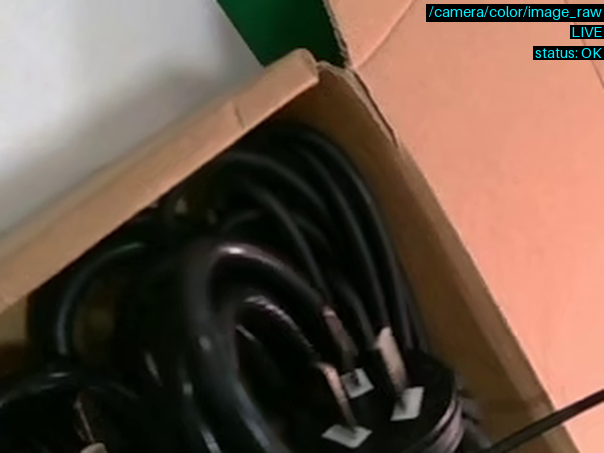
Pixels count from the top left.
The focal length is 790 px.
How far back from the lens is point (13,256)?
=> 13.5 cm
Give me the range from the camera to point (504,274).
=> 20.7 cm
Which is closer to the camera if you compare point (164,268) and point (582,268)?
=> Point (164,268)
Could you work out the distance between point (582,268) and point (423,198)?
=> 10.9 cm
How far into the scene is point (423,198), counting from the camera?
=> 18.6 cm
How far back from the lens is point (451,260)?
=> 19.2 cm
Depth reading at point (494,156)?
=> 22.8 cm
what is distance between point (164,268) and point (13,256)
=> 4.3 cm
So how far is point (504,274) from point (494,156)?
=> 3.9 cm
